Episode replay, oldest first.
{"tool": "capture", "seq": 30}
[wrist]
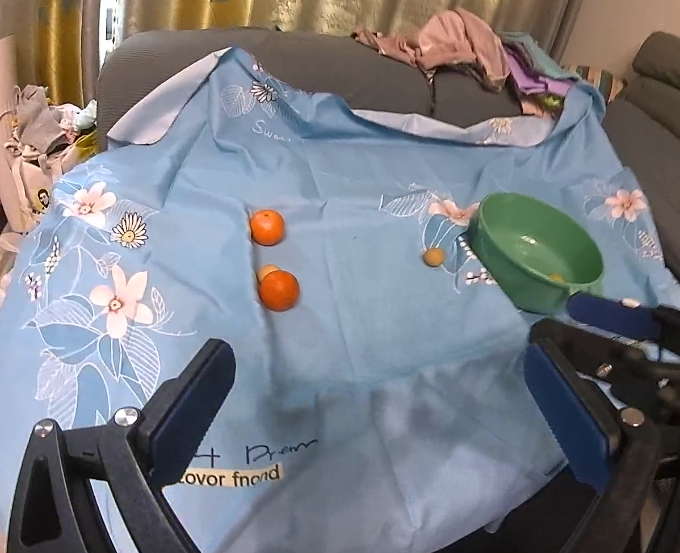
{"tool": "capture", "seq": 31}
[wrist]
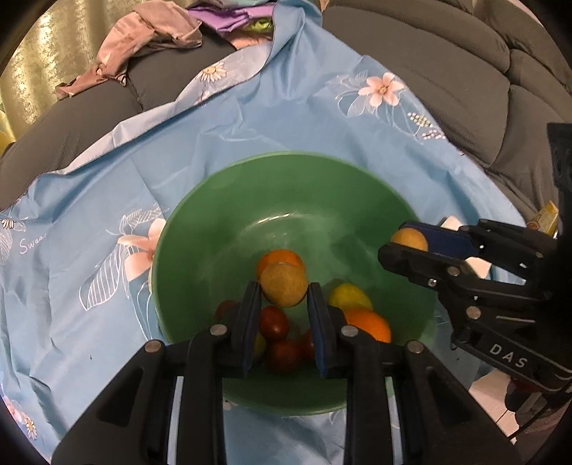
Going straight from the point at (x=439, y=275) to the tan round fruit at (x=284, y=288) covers 3.1 in.
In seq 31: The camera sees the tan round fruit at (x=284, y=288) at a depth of 4.3 in.
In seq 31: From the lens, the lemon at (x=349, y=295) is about 6.5 in away.
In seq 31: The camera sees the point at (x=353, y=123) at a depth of 16.0 in.
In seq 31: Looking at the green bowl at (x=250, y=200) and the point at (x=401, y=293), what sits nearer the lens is the point at (x=401, y=293).
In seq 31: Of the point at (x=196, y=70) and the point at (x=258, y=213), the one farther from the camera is the point at (x=196, y=70).
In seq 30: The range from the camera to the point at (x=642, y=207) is 23.4 in.
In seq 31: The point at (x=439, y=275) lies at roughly 3.4 in from the camera.
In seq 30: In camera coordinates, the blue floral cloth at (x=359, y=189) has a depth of 21.1 in.
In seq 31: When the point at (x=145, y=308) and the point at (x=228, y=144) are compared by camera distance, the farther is the point at (x=228, y=144).
